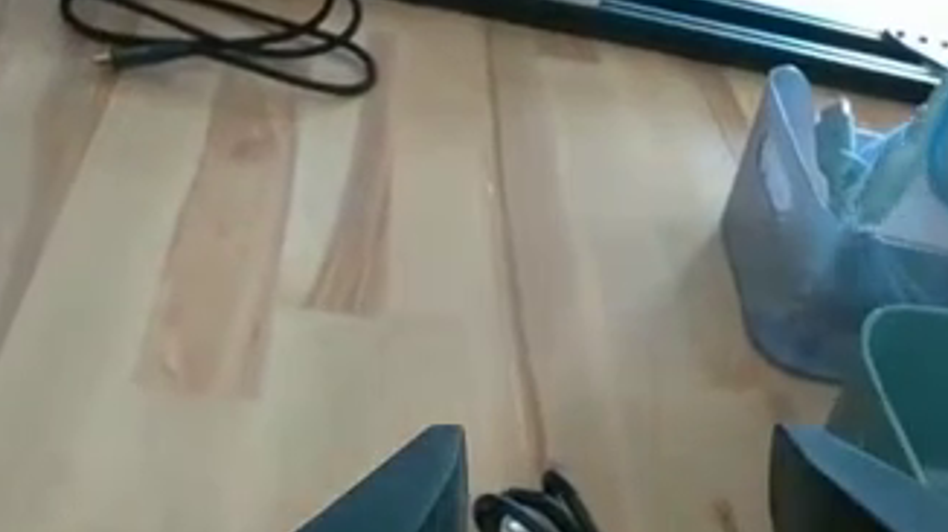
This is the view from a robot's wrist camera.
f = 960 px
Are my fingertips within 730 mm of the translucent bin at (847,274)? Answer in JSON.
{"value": true}
